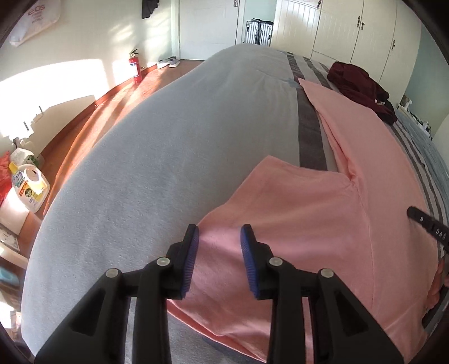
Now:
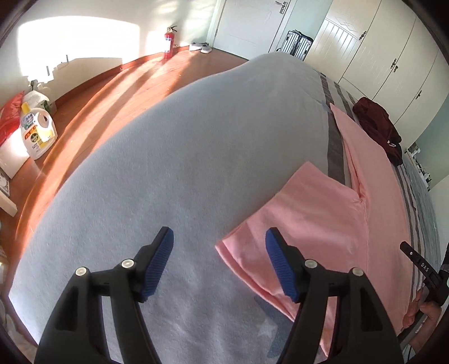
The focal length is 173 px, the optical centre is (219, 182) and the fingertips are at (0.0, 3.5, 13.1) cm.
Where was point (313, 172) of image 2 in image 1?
[275, 167]
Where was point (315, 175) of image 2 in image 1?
[278, 170]
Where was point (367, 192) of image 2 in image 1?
[357, 168]
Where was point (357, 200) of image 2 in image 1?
[347, 184]
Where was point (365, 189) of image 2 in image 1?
[355, 164]
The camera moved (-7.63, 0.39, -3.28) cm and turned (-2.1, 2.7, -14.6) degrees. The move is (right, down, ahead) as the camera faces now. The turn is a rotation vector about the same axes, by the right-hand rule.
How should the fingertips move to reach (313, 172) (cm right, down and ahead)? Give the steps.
In image 1: (275, 167)
Lens distortion: too large to triangulate
Depth ≈ 21.4 cm
Right of the camera ≈ 12.9 cm
Down from the camera ≈ -1.4 cm
Offset = (right, down, depth) − fingertips = (12.9, -1.4, 21.4) − (0.0, 3.5, 13.1) = (12.9, -4.9, 8.3) cm
Would closing now pinch that exact spot? no
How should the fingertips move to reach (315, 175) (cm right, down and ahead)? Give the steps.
In image 1: (278, 170)
Lens distortion: too large to triangulate
Depth ≈ 21.2 cm
Right of the camera ≈ 13.1 cm
Down from the camera ≈ -1.0 cm
Offset = (right, down, depth) − fingertips = (13.1, -1.0, 21.2) − (0.0, 3.5, 13.1) = (13.1, -4.5, 8.1) cm
Would closing now pinch that exact spot? no
